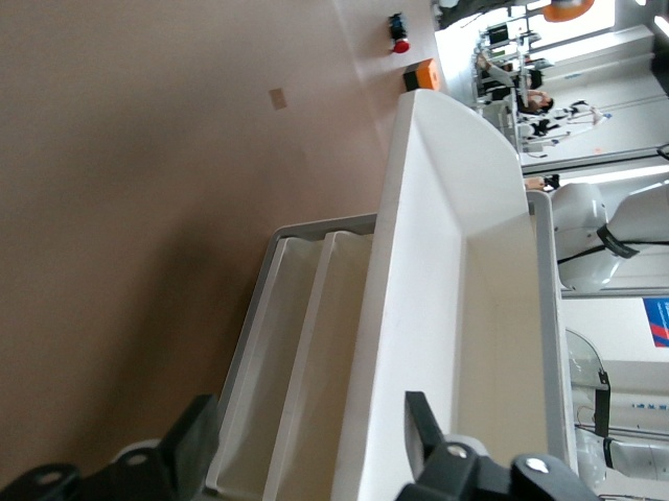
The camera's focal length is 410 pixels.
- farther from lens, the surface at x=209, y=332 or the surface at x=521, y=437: the surface at x=209, y=332
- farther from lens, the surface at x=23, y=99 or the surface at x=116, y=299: the surface at x=116, y=299
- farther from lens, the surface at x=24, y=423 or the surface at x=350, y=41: the surface at x=350, y=41
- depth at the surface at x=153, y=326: 32.3 centimeters
